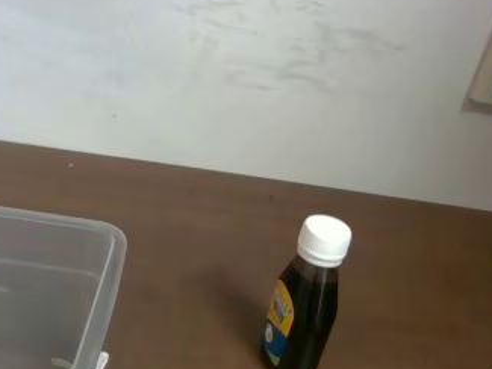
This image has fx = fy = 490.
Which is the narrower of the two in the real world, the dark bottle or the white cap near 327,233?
the white cap
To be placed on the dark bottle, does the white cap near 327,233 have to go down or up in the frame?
down
